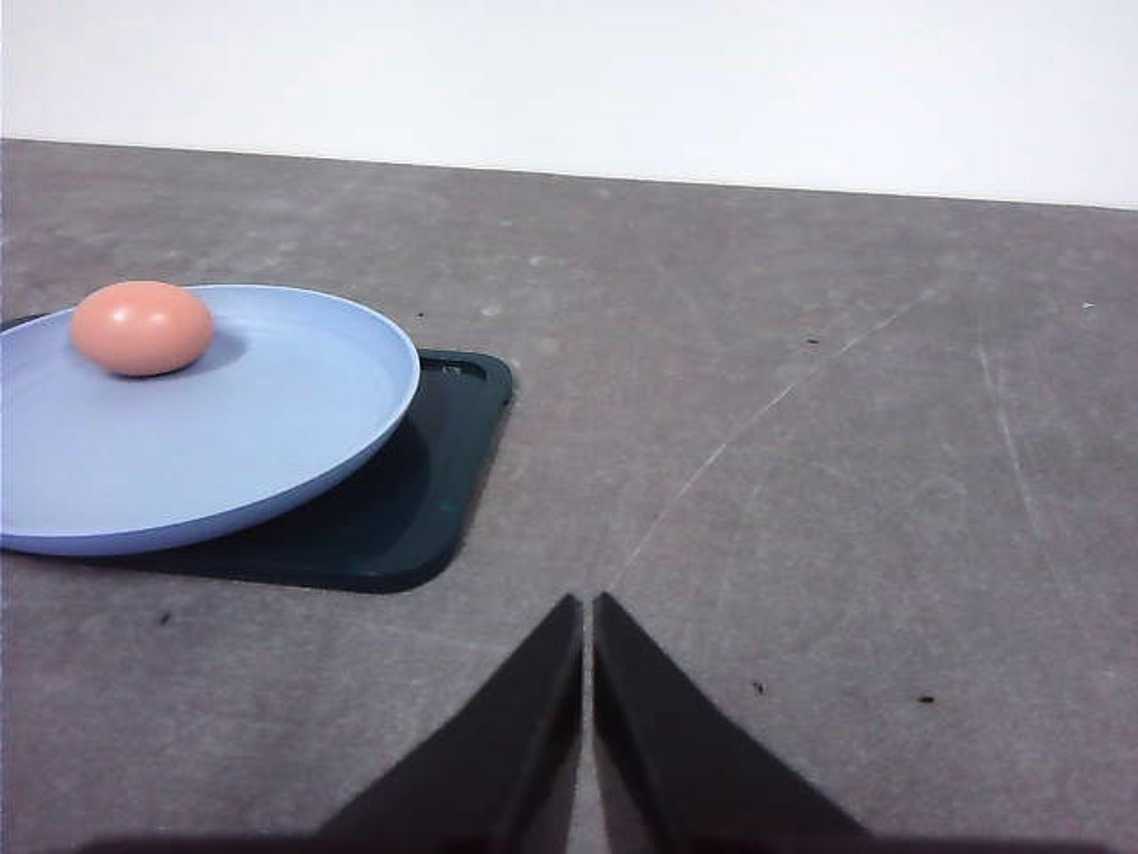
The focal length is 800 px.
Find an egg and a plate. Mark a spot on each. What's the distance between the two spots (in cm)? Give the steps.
Egg: pixel (136, 328), depth: about 35.3 cm
Plate: pixel (191, 454), depth: about 33.1 cm
Difference across the image: about 6.4 cm
Depth difference = 35.3 - 33.1 = 2.2 cm
Total distance = sqrt(difference across the image^2 + depth difference^2) = sqrt(6.4^2 + 2.2^2) = 6.8 cm
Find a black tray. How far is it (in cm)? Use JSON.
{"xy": [381, 532], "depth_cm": 30.2}
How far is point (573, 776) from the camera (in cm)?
10.2
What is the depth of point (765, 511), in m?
0.33
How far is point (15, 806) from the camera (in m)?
0.21
